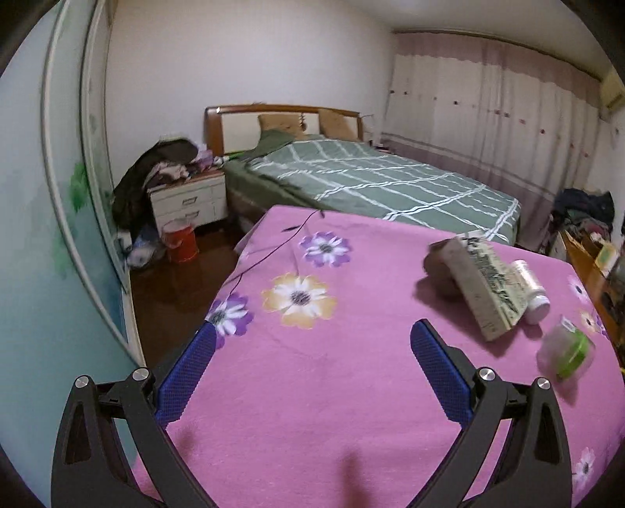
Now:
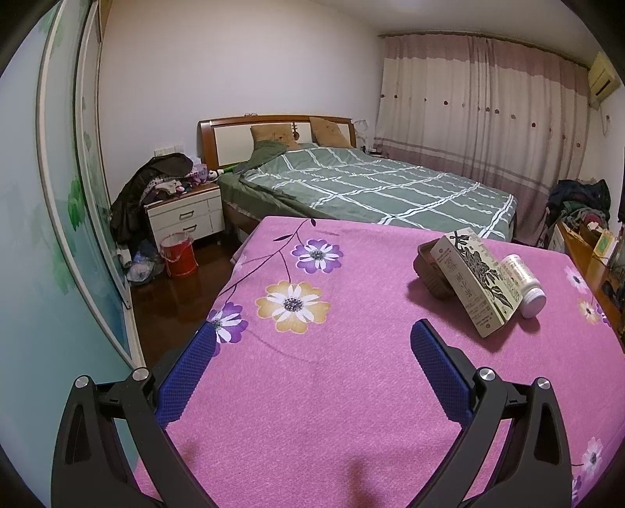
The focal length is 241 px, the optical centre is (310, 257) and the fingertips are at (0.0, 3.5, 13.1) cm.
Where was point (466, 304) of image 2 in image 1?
[474, 306]
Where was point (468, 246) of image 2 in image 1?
[478, 248]
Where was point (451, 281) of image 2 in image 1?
[460, 283]
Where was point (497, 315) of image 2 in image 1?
[504, 320]
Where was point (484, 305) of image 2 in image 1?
[492, 309]
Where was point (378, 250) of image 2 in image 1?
[387, 246]
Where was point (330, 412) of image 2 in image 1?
[336, 411]
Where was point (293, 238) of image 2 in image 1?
[301, 230]
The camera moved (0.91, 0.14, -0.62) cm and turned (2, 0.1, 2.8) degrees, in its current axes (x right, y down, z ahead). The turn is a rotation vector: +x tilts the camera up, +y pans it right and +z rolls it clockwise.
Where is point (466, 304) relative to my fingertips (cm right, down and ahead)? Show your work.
Match in image 1: (474, 306)
Lens distortion: too large to triangulate
Depth ≈ 20.4 cm
Right of the camera ≈ 15.9 cm
Down from the camera ≈ 4.7 cm
From the fingertips = (right, down, depth) - fingertips = (15.9, 4.7, 20.4) - (0.0, 3.5, 13.1) = (15.9, 1.2, 7.3) cm
Is that point where the fingertips would close? no
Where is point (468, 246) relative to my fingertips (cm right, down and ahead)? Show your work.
Match in image 1: (478, 248)
Lens distortion: too large to triangulate
Depth ≈ 22.3 cm
Right of the camera ≈ 17.4 cm
Down from the camera ≈ -1.3 cm
From the fingertips = (right, down, depth) - fingertips = (17.4, -1.3, 22.3) - (0.0, 3.5, 13.1) = (17.4, -4.8, 9.2) cm
Is that point where the fingertips would close? no
